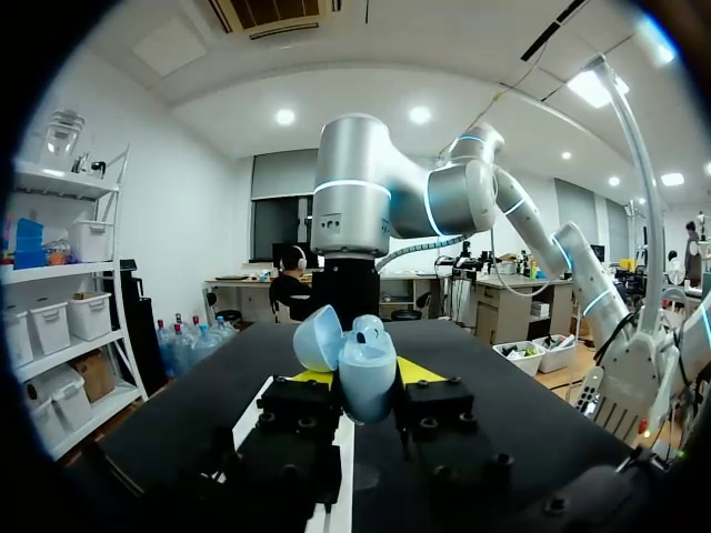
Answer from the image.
> Please tell me whether pixel (273, 277) or the case near (368, 375) is farther from the camera.
Pixel (273, 277).
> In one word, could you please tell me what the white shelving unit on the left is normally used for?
Storage
> Is pixel (271, 227) at a shallower depth than pixel (176, 221)? Answer yes or no.
No.
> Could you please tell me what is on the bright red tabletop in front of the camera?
The tabletop is actually black, and there are light blue cups on it.
> For the log: distance between the case near (368, 375) and pixel (271, 227)?
3.40 m.
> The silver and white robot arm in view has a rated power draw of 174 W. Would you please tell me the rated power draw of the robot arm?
174 W
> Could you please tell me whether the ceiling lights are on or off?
They are on.
> distance camera pixel (384, 232)
0.27 m.
